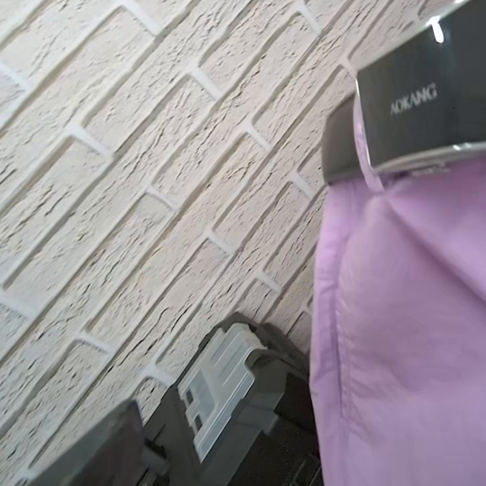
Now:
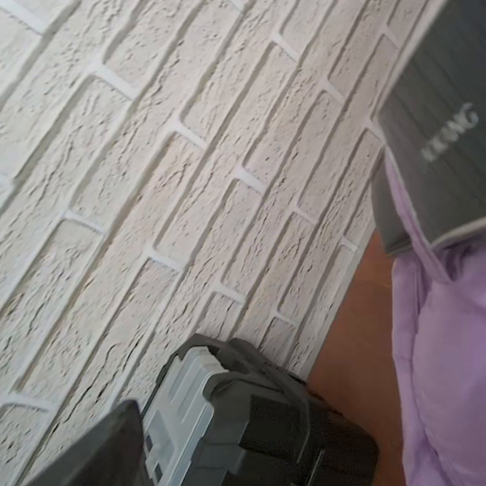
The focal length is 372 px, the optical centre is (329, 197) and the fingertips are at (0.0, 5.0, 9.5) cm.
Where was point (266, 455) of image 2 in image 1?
[294, 424]
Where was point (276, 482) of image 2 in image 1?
[297, 450]
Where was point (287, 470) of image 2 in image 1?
[307, 443]
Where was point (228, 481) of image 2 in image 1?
[260, 439]
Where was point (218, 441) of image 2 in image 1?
[256, 404]
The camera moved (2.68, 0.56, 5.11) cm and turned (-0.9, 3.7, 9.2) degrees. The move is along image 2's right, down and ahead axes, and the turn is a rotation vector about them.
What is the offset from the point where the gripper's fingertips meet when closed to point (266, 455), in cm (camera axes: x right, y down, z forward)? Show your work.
Same point in image 1: (294, 424)
Lens distortion: small, but non-square pixels can throw off triangulation
Estimated depth: about 29.5 cm
Right of the camera: about -5.0 cm
Down from the camera: about 19.1 cm
Offset = (right, down, depth) - fingertips = (-5.0, 19.1, 29.5) - (0.0, 5.0, 9.5) = (-5.0, 14.1, 20.0) cm
Between the fingers? no
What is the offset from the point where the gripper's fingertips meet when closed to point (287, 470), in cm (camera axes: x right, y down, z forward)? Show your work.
Same point in image 1: (307, 443)
Lens distortion: small, but non-square pixels can throw off triangulation
Estimated depth: about 30.2 cm
Right of the camera: about -3.4 cm
Down from the camera: about 20.7 cm
Offset = (right, down, depth) - fingertips = (-3.4, 20.7, 30.2) - (0.0, 5.0, 9.5) = (-3.4, 15.7, 20.7) cm
Between the fingers? no
